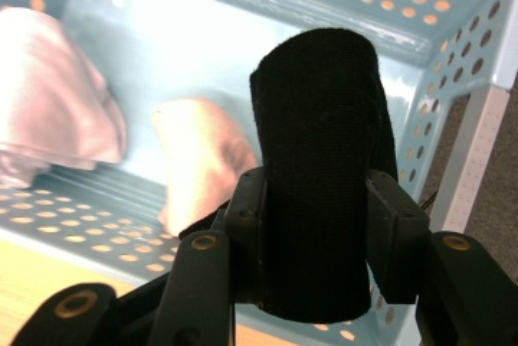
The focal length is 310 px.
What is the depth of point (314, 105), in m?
0.088
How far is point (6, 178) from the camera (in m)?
0.198
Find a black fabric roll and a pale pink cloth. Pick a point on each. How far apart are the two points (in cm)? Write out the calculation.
Black fabric roll: at (317, 90), depth ≈ 8.8 cm
Pale pink cloth: at (52, 118), depth ≈ 17.6 cm
Offset across the image ≈ 14.1 cm
Depth offset = 17.6 − 8.8 = 8.8 cm
Distance = √(offset across the image² + depth offset²) = √(14.1² + 8.8²) = 16.6 cm
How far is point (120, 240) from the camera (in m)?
0.181
